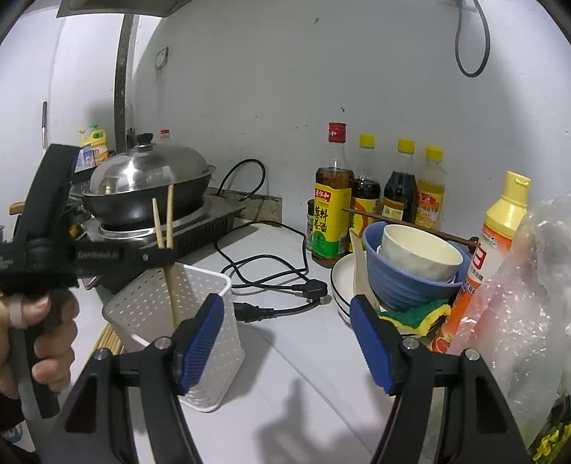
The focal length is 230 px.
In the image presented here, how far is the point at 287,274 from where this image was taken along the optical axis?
0.379 metres

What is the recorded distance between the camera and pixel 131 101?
861mm

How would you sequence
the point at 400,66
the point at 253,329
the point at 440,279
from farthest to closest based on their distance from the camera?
1. the point at 400,66
2. the point at 253,329
3. the point at 440,279

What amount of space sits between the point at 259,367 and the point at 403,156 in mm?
396

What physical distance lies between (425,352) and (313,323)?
0.254 m

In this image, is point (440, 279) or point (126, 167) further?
point (126, 167)

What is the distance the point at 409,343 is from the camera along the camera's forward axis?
0.232ft

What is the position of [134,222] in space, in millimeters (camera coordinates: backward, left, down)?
(-363, 282, -19)

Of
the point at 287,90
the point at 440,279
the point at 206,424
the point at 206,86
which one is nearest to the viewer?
the point at 206,424

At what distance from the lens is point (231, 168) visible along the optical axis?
64.9 centimetres

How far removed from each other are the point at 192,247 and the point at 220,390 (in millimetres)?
335

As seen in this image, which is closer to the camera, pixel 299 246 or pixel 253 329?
pixel 253 329

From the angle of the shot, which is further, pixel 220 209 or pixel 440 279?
pixel 220 209

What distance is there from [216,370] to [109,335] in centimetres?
20.6

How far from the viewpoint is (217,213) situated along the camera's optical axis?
1.566 feet

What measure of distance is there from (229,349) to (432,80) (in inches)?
21.35

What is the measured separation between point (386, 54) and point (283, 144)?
329 mm

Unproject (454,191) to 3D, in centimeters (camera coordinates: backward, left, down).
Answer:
(-35.9, -33.3, -8.2)

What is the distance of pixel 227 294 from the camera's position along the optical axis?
19.2cm

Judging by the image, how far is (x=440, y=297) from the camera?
0.206 m

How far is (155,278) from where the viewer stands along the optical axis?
21.7 centimetres

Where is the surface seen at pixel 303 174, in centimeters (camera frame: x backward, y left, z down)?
(-53.7, -4.3, -13.7)

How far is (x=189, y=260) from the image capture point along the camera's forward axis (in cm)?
45.3
